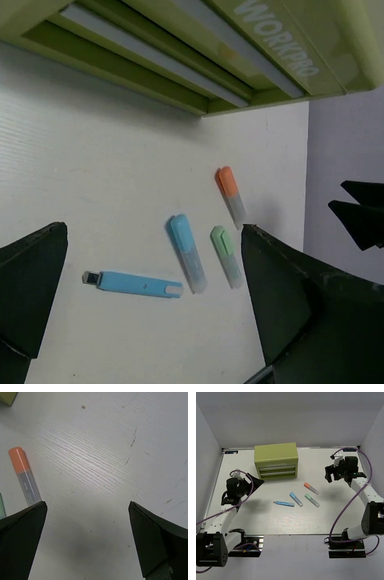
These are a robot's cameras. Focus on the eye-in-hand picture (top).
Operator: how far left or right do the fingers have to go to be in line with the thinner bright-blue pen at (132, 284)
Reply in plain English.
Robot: 2.7 cm to the left to line up with the thinner bright-blue pen at (132, 284).
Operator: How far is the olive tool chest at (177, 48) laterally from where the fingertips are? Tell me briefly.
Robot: 1.5 cm to the right, roughly.
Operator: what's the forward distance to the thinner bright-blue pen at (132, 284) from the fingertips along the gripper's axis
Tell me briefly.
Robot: Approximately 5.1 cm.
